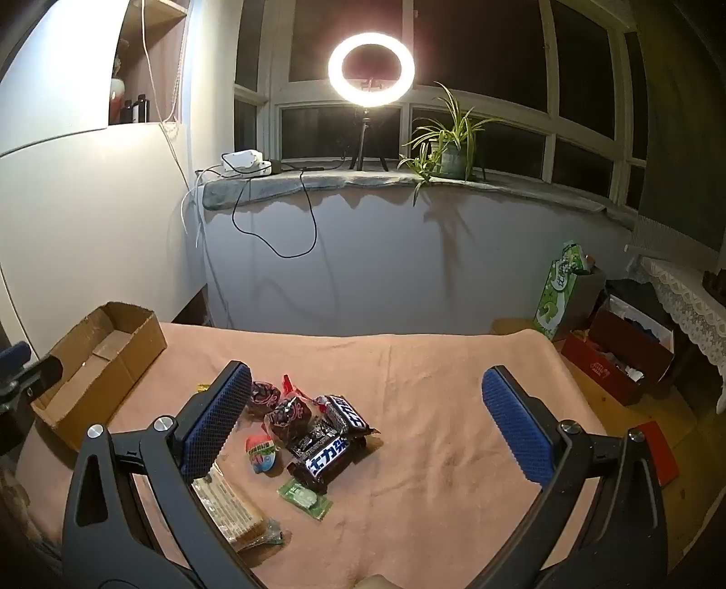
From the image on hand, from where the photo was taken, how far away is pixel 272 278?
0.813 m

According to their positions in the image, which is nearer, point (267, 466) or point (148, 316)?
point (267, 466)

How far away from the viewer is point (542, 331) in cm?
78.8

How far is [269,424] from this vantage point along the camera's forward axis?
24.5cm

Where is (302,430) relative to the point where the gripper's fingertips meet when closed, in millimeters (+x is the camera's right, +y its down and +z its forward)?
(-64, 109, 121)

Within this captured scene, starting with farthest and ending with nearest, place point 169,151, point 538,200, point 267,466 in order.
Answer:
point 538,200, point 169,151, point 267,466

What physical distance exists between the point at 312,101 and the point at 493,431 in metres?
1.484

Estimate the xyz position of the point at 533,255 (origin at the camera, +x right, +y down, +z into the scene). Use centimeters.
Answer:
(52.0, -9.2, 74.9)

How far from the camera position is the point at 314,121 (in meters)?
1.253

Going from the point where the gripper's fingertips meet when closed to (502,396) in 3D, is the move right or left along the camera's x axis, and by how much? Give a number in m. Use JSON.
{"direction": "right", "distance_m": 0.050}

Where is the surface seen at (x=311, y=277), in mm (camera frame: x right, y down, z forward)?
(-156, -25, 807)

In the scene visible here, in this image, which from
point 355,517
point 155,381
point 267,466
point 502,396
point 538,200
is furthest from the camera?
point 538,200

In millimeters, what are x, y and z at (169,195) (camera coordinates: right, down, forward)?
(-514, -239, 578)

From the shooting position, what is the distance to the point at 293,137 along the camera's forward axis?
129.5cm

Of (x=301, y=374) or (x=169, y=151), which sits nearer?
(x=301, y=374)

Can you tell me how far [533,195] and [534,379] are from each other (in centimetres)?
59.0

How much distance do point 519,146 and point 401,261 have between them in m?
1.173

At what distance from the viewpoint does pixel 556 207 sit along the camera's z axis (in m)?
0.677

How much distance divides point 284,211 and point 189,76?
1.754 ft

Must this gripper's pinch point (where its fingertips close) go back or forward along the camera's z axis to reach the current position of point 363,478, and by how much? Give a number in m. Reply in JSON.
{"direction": "forward", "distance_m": 0.087}

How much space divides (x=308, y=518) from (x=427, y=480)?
0.114m

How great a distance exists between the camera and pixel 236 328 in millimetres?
898

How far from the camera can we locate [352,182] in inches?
26.60

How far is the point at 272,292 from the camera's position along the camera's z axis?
833mm

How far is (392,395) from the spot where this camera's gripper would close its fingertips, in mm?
206

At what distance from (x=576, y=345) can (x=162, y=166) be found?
1203 mm

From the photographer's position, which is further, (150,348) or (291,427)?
(150,348)
